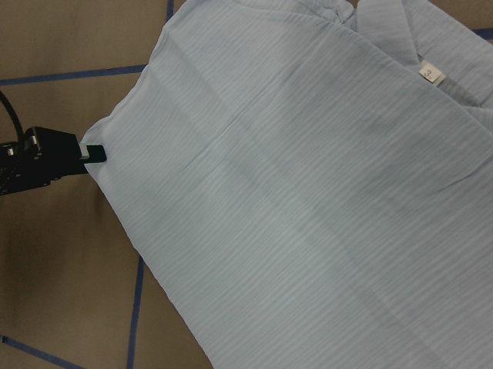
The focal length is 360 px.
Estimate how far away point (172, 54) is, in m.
0.436
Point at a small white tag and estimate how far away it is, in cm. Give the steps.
Position in the image: (430, 72)
Opposite edges: (421, 66), (441, 81)
Size in the image = √((441 - 421)² + (81 - 66)²) = 25 px
True size ≈ 2.2 cm
Depth = focal length · true size / size in the image = 360 · 2.2 / 25 = 31.7 cm
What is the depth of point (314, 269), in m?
0.341
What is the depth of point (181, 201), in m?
0.410
